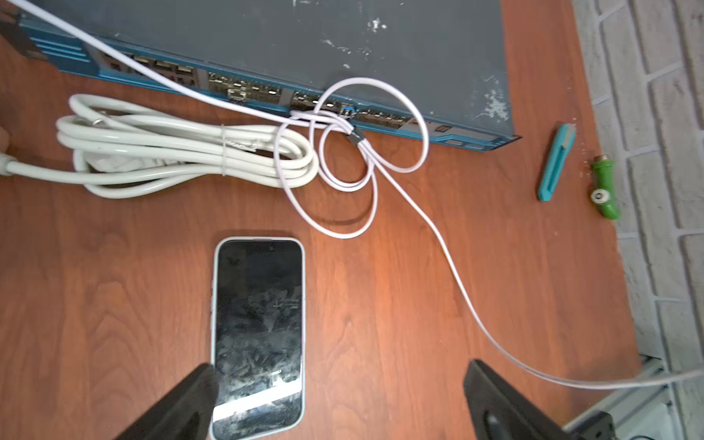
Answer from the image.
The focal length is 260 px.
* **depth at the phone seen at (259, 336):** 0.213 metres
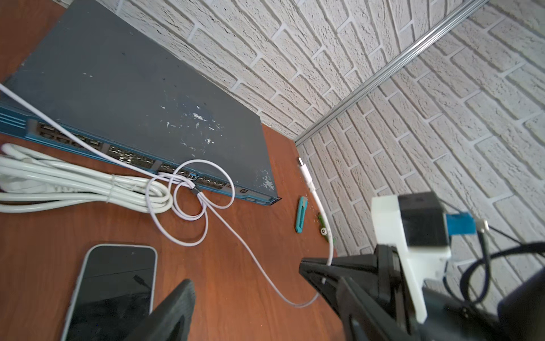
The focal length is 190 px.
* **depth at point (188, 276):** 0.286 metres
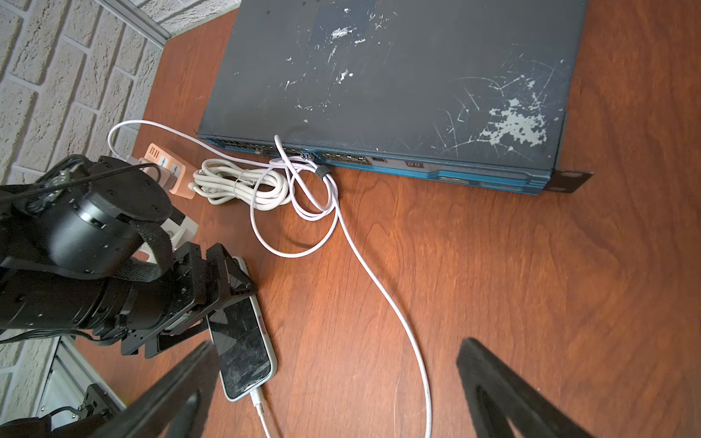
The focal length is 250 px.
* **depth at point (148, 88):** 0.644 metres
